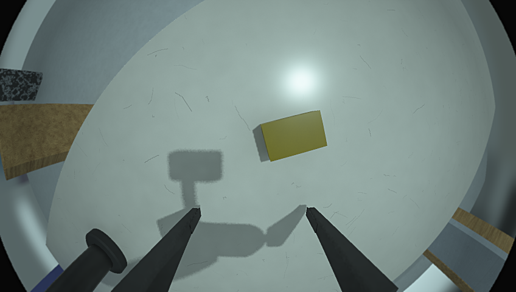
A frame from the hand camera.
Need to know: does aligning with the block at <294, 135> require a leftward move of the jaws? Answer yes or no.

no

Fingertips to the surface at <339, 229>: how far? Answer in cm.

about 11.1 centimetres

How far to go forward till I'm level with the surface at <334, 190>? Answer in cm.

about 1.2 centimetres

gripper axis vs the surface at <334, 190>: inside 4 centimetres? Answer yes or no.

no

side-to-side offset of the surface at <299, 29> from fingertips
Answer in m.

0.046 metres to the right

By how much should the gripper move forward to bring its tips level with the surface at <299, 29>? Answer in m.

about 0.015 metres

